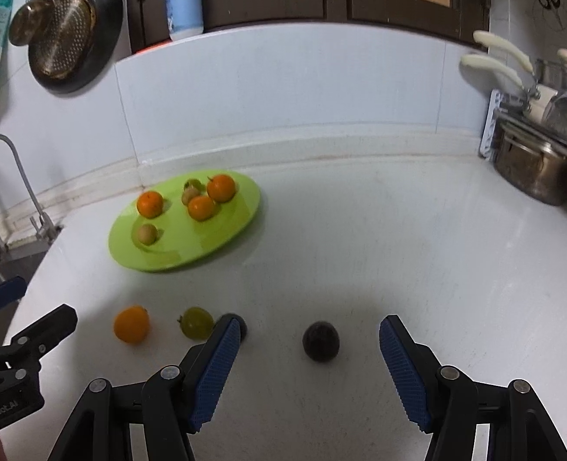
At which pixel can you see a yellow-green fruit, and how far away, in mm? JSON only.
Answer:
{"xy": [196, 321], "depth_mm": 198}

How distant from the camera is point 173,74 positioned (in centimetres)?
35.6

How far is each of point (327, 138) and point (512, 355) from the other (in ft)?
1.362

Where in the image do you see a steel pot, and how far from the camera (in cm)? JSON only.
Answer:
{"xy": [532, 166], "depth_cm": 31.2}

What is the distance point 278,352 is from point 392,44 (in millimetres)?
481

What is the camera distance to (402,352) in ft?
0.262

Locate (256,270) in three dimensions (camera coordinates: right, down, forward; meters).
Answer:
(-0.028, 0.039, 0.267)

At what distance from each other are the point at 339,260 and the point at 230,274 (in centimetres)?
11.1

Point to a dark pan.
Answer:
(71, 31)

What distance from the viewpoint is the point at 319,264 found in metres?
0.265

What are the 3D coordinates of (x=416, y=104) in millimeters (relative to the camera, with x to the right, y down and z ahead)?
(242, -243, 419)

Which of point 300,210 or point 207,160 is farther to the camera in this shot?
point 207,160

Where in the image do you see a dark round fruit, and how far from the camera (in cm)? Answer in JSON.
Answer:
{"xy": [321, 340], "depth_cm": 17.4}

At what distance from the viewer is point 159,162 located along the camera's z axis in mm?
436

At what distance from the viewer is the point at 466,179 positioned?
1.283ft

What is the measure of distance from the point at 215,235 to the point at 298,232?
9.6cm

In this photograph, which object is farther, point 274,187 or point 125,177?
point 125,177

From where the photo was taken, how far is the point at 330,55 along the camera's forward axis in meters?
0.364

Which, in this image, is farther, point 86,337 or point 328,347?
point 86,337

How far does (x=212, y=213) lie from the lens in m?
0.334

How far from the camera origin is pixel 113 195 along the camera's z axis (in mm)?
454
